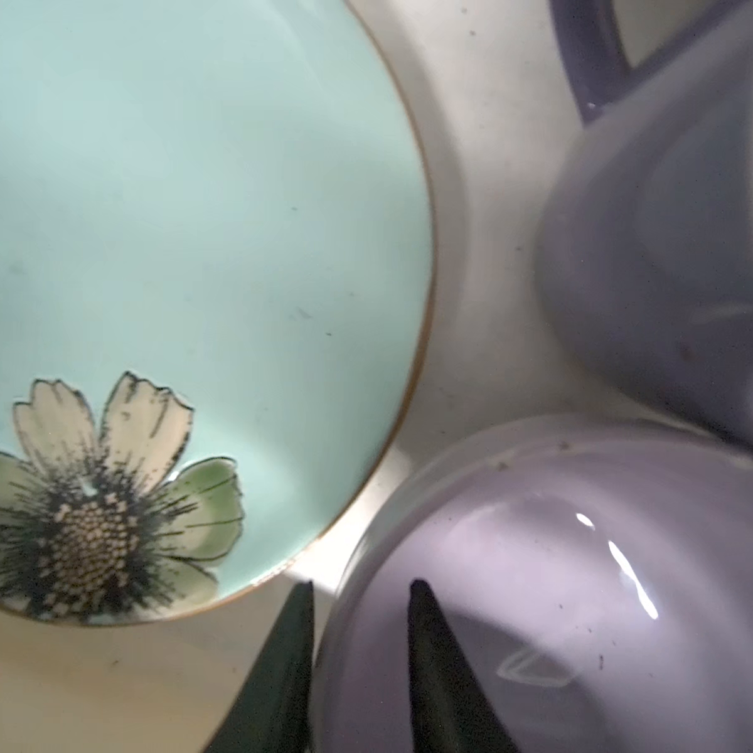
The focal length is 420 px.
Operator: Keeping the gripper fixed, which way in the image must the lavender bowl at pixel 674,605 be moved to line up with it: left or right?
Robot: Left.
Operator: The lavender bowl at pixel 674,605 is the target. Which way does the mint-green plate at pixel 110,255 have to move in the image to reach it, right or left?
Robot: Right.
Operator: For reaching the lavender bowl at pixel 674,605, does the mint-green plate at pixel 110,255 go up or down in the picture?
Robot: Down.
